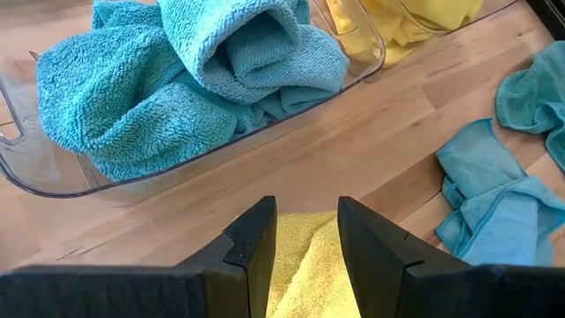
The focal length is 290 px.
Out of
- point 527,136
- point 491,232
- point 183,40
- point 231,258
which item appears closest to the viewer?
point 231,258

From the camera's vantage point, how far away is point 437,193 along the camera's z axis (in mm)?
335

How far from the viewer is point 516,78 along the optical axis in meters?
0.431

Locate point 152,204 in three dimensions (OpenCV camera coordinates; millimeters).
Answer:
(-111, 36, 238)

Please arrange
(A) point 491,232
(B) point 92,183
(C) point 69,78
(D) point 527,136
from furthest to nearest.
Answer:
(D) point 527,136 → (A) point 491,232 → (B) point 92,183 → (C) point 69,78

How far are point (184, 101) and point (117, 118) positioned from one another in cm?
4.3

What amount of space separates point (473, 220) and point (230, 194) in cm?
26.1

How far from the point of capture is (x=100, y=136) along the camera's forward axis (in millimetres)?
170

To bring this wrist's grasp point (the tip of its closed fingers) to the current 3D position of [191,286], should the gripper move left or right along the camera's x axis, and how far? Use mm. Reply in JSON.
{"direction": "left", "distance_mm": 21}

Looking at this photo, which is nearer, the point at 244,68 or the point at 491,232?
the point at 244,68

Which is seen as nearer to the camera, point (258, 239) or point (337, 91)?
point (258, 239)

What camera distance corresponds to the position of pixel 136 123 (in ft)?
0.564

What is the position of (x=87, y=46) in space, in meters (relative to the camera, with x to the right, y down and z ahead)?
(-0.138, -0.081, 0.198)

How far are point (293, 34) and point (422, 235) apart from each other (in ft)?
0.823

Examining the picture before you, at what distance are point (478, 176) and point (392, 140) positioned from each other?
10.6 centimetres

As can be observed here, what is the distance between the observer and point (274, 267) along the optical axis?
0.239 m

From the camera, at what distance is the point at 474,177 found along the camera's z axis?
0.326 metres

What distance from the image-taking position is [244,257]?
0.062 meters

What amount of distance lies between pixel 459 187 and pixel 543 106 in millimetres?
247

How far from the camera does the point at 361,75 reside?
1.116 feet

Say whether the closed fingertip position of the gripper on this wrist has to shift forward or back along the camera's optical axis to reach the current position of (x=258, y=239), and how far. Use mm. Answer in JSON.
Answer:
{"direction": "back", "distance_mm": 40}

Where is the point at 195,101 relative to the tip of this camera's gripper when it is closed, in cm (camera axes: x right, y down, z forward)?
(-6.9, -5.9, 7.8)

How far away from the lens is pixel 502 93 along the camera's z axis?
42.0 centimetres

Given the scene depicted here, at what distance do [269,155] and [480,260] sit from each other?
246 mm

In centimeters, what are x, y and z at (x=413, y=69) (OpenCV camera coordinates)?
(17.5, -12.5, 38.5)

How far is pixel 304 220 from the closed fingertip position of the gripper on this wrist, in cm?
15.2

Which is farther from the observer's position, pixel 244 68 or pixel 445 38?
pixel 445 38
